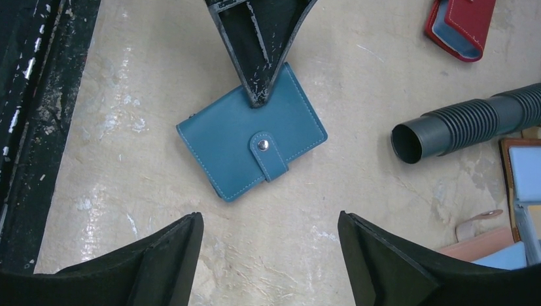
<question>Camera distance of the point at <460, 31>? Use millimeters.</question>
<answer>Roughly 307 mm.</answer>
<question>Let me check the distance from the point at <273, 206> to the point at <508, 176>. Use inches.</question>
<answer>Looks like 10.7 in.</answer>
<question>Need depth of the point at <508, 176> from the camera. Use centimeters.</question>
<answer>Looks like 31.3 cm.</answer>
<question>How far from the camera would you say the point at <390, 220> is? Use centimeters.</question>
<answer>It's 27.8 cm away.</answer>
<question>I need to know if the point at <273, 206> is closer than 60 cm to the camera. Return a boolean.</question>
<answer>true</answer>
